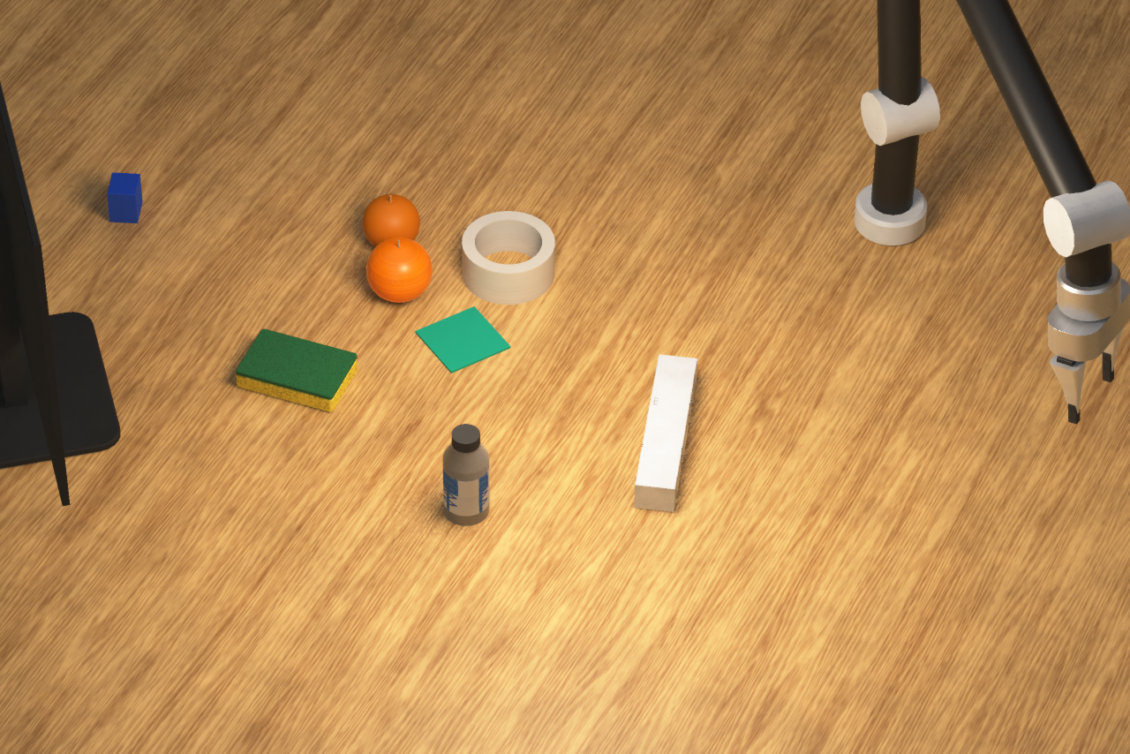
distance from camera to the box at column 666, row 433 (m) = 4.09
camera range to the bottle at column 465, row 477 (m) = 3.99
real distance the sponge at column 297, row 370 to the box at column 666, row 433 (m) = 0.41
